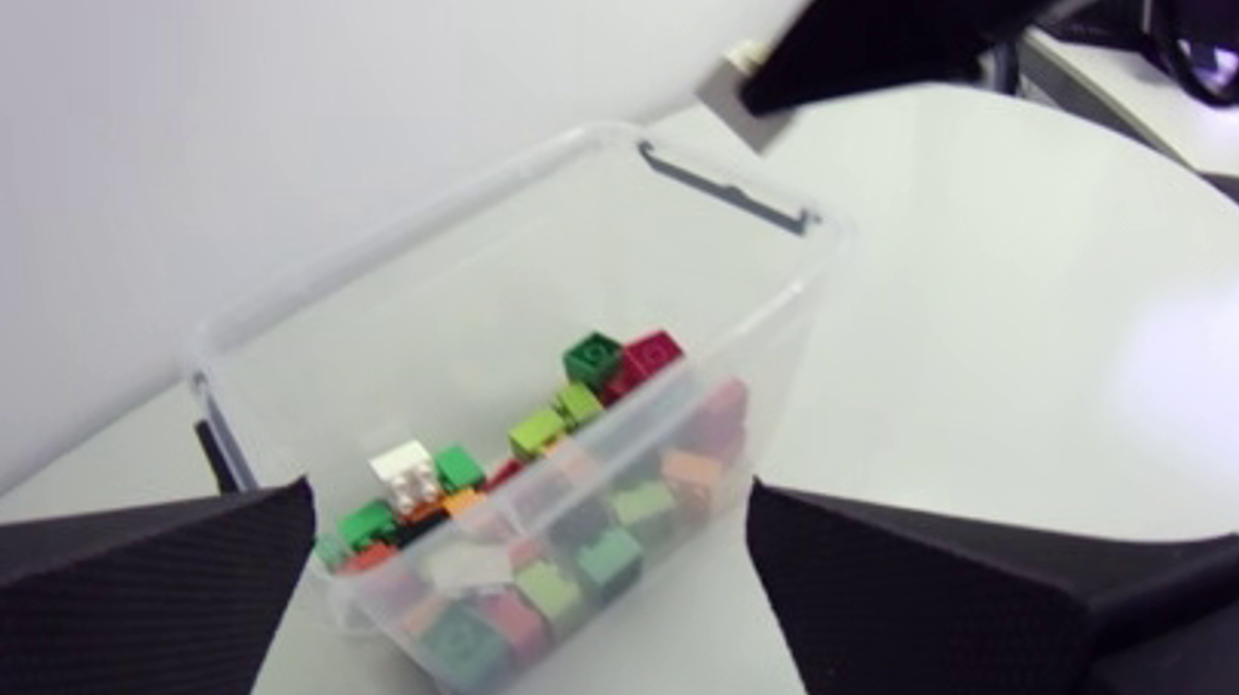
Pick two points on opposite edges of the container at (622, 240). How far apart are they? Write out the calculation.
Actual span ≈ 22.6 cm
Edge pixels: (438, 204), (675, 550)
Apparent span = √((675 - 438)² + (550 - 204)²) = 419 px
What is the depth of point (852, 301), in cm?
51.5
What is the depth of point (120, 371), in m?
0.53
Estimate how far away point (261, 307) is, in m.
0.32
